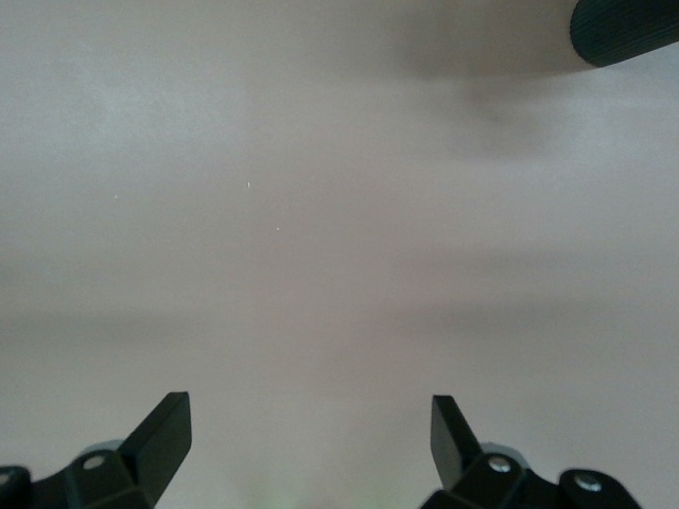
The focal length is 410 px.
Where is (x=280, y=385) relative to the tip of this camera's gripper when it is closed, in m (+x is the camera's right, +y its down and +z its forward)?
(-0.079, 0.128, 0.433)

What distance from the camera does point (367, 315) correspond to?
1.896ft

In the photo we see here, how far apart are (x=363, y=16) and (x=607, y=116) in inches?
13.41

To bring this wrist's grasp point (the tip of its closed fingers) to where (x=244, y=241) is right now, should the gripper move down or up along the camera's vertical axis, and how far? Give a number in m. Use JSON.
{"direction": "up", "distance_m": 0.080}

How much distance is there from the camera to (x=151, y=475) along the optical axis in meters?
0.120

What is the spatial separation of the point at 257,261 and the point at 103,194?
0.216 meters

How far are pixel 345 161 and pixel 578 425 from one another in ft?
1.756

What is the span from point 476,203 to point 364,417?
35.1 cm

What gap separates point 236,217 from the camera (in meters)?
0.543

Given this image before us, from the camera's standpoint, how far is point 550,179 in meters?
0.546

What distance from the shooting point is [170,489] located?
62.8 centimetres

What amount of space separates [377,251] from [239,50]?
0.307 metres

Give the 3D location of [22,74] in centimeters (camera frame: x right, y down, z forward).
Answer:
(-39.0, -22.2, 49.7)

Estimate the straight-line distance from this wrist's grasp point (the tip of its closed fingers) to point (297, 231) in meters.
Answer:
0.400

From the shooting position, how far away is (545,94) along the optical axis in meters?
0.523

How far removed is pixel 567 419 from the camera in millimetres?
623

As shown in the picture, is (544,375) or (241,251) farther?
(544,375)

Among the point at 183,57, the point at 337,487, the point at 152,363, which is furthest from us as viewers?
the point at 337,487

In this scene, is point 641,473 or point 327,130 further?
point 641,473

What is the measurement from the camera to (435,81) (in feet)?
1.691

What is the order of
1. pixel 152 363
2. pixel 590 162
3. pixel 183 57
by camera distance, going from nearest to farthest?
pixel 183 57, pixel 590 162, pixel 152 363

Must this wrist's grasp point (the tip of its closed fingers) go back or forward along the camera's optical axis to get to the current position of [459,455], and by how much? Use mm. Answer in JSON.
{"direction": "back", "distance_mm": 50}

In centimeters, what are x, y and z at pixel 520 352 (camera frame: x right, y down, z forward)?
(26.0, 14.1, 59.7)

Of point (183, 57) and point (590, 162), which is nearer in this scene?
point (183, 57)

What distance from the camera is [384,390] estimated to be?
1.980ft

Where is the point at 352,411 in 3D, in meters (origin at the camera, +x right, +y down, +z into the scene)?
(0.016, 0.232, 0.609)

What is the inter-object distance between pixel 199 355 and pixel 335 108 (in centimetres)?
38.7
